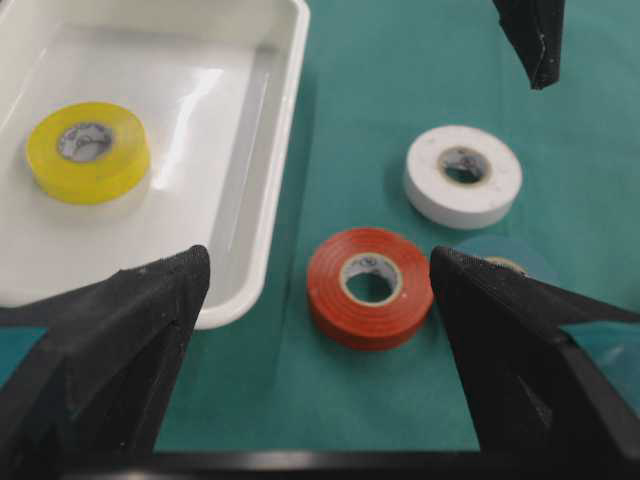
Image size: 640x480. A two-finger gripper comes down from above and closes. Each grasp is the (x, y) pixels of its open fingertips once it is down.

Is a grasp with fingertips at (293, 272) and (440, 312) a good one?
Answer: Yes

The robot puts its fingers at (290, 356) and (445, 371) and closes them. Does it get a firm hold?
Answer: No

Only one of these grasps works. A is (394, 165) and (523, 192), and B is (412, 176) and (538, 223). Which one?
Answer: A

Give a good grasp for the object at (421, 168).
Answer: [[396, 158], [523, 204]]

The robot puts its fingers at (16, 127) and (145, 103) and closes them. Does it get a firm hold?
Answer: No

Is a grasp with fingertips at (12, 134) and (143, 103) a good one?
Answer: No

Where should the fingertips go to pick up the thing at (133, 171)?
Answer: [[22, 178], [158, 142]]

